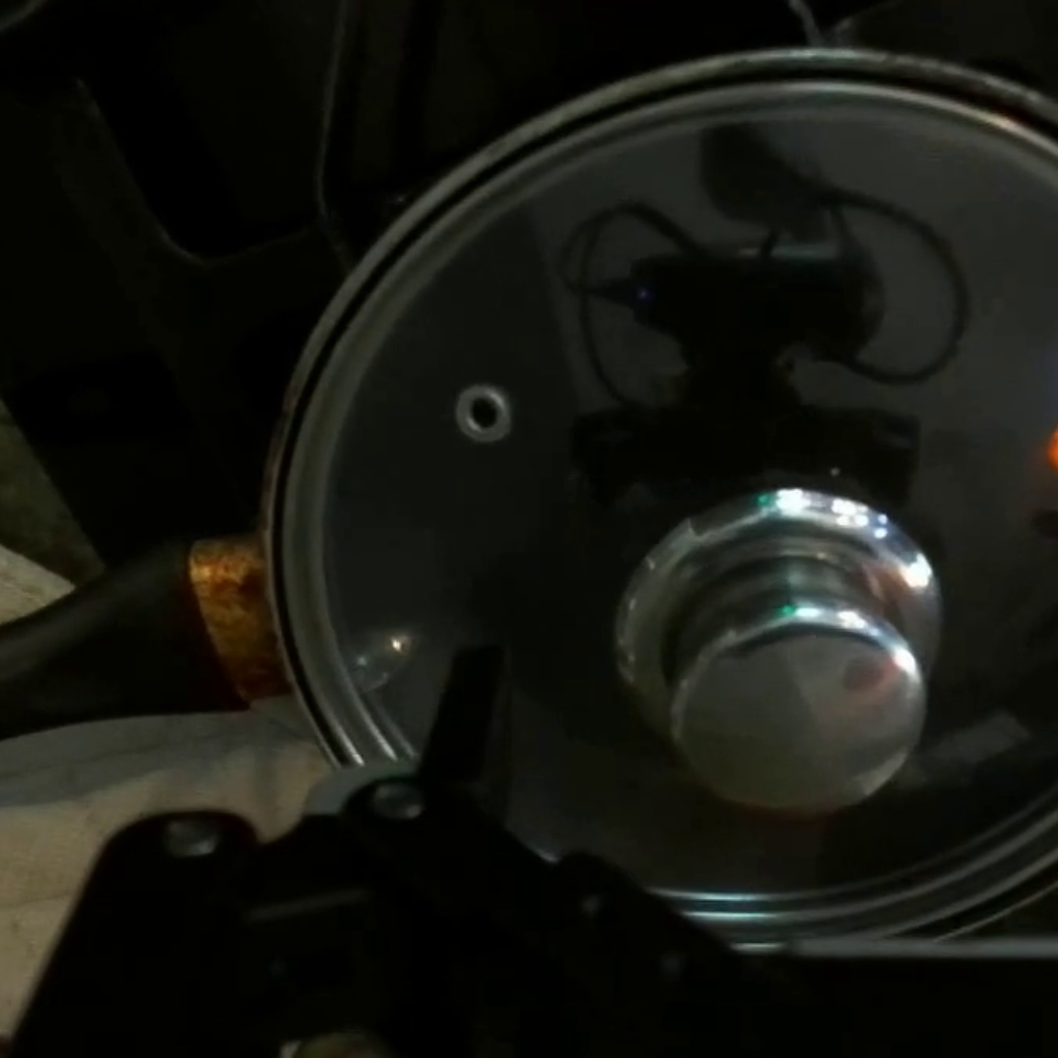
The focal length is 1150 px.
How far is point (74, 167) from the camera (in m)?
0.26
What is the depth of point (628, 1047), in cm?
8.0
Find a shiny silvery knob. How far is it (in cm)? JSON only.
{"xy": [782, 599], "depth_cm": 19.3}
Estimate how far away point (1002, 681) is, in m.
0.25
